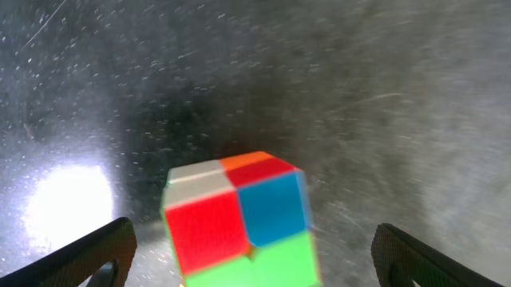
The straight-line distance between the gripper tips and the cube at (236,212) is 1.2 centimeters.
